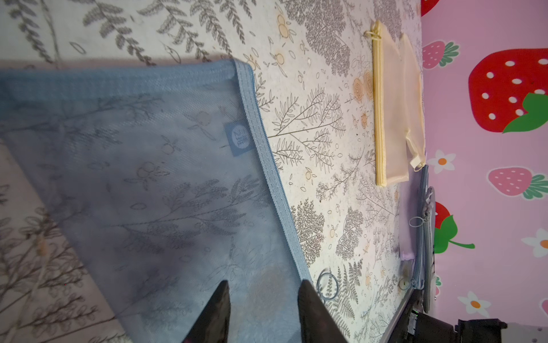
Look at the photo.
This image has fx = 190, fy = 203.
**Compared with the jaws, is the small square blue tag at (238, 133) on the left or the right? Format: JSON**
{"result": "left"}

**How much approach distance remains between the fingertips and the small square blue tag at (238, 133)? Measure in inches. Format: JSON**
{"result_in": 2.7}

